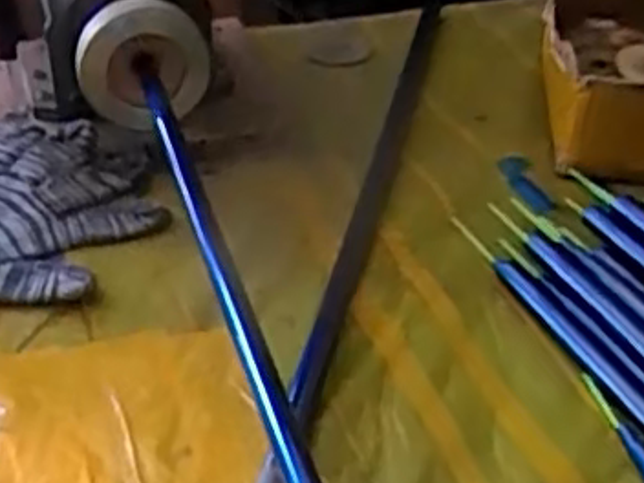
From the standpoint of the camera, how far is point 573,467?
451 millimetres

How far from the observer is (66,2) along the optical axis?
2.008ft

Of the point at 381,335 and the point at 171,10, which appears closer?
the point at 381,335

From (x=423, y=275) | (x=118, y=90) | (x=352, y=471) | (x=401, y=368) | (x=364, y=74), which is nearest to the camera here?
(x=352, y=471)

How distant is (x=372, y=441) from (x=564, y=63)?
0.287 meters

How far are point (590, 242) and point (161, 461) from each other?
253 millimetres

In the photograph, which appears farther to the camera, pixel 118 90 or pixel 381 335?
pixel 118 90

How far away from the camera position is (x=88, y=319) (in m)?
0.522

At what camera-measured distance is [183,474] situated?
448 mm

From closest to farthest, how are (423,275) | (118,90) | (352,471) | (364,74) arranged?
(352,471) → (423,275) → (118,90) → (364,74)

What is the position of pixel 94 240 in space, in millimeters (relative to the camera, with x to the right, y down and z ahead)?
(-124, 0, 572)

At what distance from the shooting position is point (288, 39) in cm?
78.0

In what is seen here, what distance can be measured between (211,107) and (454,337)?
0.854ft

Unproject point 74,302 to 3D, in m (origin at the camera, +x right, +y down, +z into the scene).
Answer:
(-0.126, 0.031, 0.532)

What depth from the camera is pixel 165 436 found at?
0.463 meters

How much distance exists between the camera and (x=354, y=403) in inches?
18.95

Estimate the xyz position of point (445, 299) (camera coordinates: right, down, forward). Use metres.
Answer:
(0.064, 0.030, 0.544)

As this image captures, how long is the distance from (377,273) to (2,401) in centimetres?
20.4

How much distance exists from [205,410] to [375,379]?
0.268ft

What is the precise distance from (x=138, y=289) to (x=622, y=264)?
248 mm

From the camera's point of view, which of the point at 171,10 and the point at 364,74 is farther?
the point at 364,74

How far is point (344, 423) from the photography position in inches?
18.44

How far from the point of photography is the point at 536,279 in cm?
55.0
